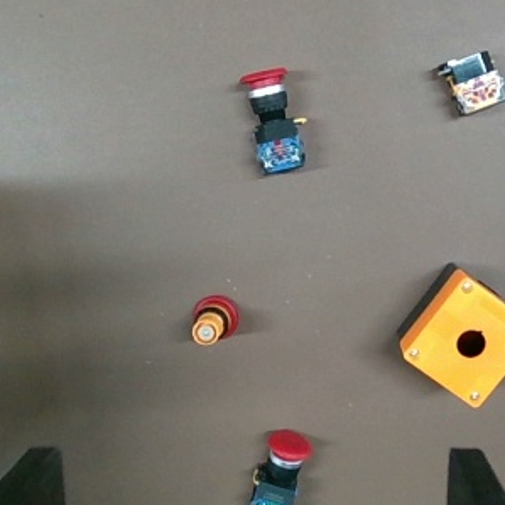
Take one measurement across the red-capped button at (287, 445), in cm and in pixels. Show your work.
True size: about 3.6 cm
Opposite edges: (269, 445), (311, 445)
Size in the image = 311 - 269 = 42 px
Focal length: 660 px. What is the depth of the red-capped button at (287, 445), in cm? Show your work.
Depth = focal length * true size / size in the image = 660 * 3.6 / 42 = 56.6 cm
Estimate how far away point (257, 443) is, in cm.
57.6
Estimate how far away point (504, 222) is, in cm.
53.4
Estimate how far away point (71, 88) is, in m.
0.530
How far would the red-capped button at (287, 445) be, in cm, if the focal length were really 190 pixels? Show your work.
Depth = focal length * true size / size in the image = 190 * 3.6 / 42 = 16.3 cm
